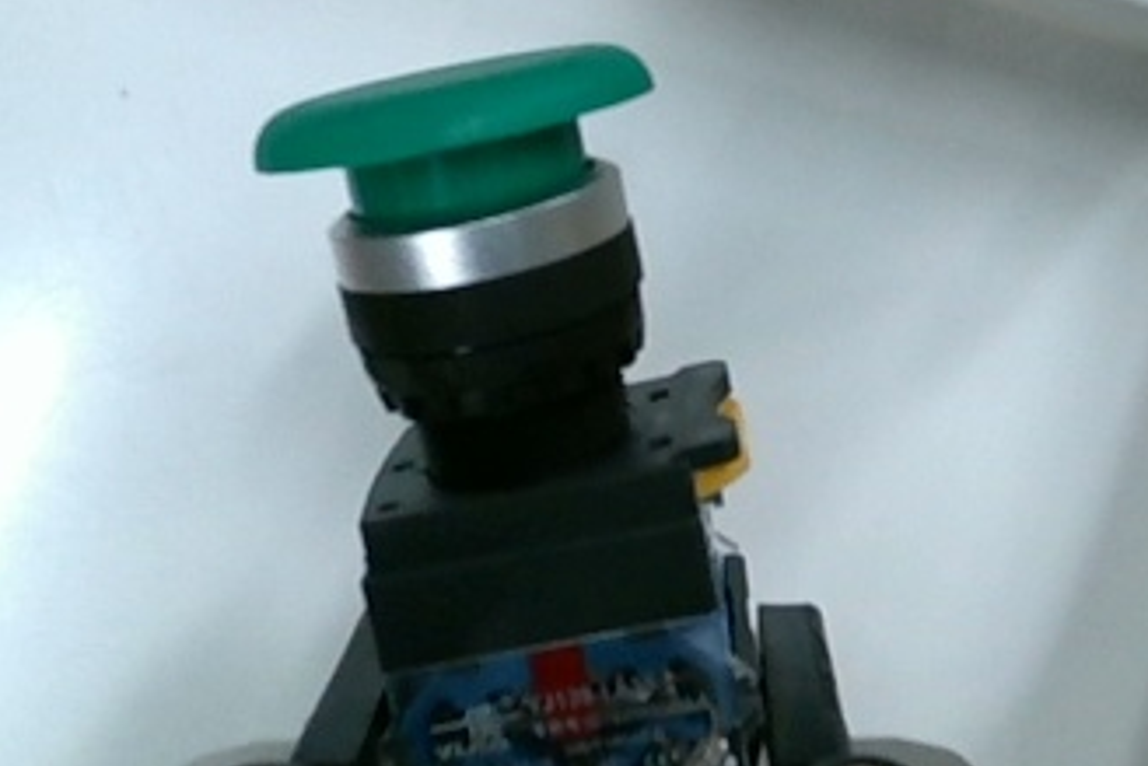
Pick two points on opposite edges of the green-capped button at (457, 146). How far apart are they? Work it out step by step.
Real size ≈ 1.4 cm
Opposite edges: (443, 71), (472, 219)
Size in pixels = √((472 − 443)² + (219 − 71)²) = 151 px
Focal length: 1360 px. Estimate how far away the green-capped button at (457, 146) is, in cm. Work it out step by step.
Distance from the camera = focal length × real size ÷ size in pixels = 1360 × 1.4 ÷ 151 = 12.6 cm
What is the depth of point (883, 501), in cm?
23.8
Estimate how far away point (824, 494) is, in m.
0.237
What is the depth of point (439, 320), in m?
0.125
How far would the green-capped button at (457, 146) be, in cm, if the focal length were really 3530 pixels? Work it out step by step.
Distance from the camera = focal length × real size ÷ size in pixels = 3530 × 1.4 ÷ 151 = 32.7 cm
